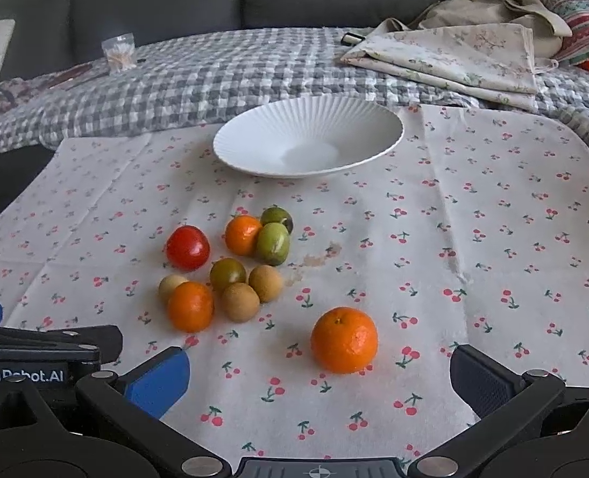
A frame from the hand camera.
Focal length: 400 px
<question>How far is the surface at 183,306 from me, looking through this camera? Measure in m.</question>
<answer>0.268 m</answer>
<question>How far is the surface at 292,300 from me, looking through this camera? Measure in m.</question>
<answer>0.296 m</answer>
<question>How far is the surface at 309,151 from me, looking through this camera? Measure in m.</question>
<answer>0.470 m</answer>
